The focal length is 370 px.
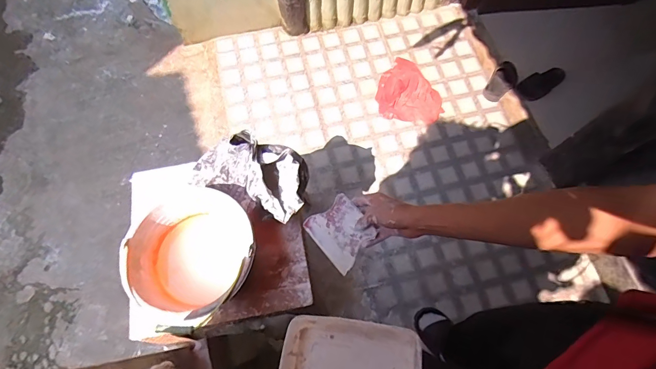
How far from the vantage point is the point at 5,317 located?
130.4 cm

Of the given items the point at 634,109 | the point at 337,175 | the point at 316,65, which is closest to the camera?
the point at 634,109

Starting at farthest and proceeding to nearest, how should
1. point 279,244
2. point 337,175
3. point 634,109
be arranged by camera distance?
1. point 337,175
2. point 634,109
3. point 279,244

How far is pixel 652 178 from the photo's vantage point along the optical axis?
1.164 m

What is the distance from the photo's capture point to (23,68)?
163.3cm

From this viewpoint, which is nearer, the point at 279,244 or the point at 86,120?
the point at 279,244

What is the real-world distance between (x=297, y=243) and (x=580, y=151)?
0.982 m

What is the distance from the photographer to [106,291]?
135.3 cm

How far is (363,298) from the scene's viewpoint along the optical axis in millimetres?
1344

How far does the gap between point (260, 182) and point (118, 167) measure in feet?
3.032

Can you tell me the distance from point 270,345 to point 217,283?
0.559 metres

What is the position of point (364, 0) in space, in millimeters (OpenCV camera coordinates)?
(163, -810, 1631)

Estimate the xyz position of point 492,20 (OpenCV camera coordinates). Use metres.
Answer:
(0.794, -0.794, 1.791)

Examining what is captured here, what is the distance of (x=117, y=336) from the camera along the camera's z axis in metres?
1.296

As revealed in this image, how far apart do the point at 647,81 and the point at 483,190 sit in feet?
2.583

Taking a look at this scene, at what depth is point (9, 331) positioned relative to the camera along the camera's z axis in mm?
1292

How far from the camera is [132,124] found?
1.576 meters

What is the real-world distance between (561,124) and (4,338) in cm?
233.7

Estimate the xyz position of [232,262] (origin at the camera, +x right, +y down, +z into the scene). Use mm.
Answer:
(-217, 179, 844)

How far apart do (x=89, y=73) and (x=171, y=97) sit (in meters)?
0.385

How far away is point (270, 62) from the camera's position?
1672 millimetres

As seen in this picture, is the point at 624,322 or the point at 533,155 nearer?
the point at 624,322

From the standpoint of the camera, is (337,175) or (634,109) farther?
(337,175)
